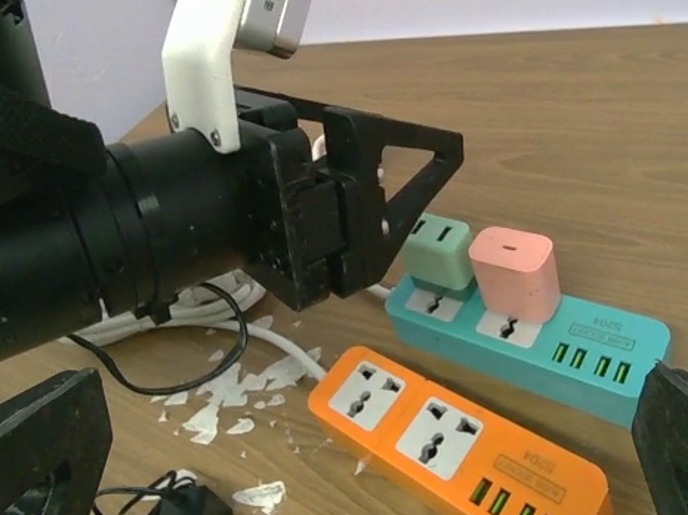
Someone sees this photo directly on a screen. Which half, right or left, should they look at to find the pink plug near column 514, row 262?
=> Right.
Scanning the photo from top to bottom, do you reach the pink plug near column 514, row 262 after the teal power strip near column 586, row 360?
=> No.
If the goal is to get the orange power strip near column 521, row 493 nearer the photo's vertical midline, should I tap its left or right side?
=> Right.
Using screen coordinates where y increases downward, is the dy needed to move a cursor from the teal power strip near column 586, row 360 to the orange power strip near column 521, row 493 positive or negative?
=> Positive.
